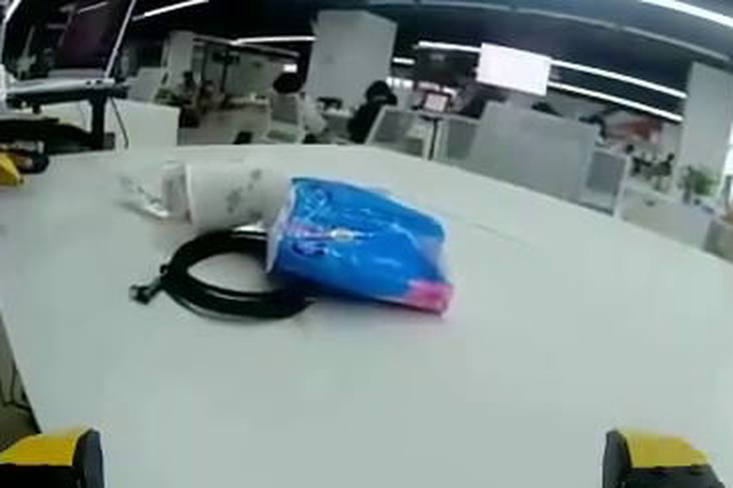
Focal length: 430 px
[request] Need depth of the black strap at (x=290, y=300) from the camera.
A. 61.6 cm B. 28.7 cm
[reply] B.
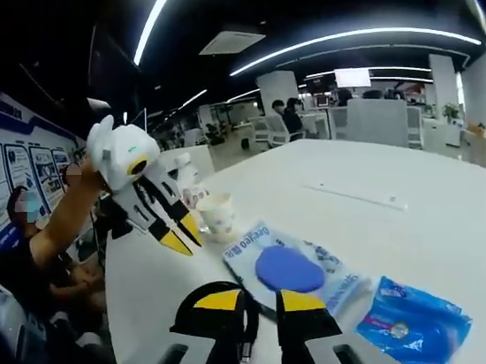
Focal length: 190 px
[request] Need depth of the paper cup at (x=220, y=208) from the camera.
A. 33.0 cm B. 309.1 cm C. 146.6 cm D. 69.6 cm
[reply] A.
